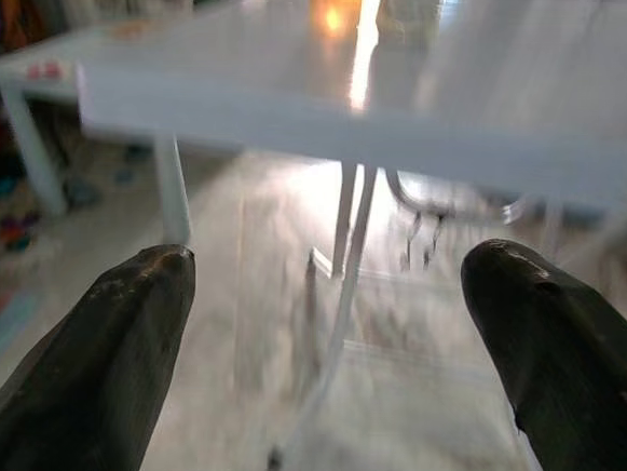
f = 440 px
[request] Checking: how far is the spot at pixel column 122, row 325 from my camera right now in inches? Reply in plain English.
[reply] Measured from the camera, the spot at pixel column 122, row 325 is 2.6 inches away.
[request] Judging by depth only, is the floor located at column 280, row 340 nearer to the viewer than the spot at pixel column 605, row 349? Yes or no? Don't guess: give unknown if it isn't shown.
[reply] no
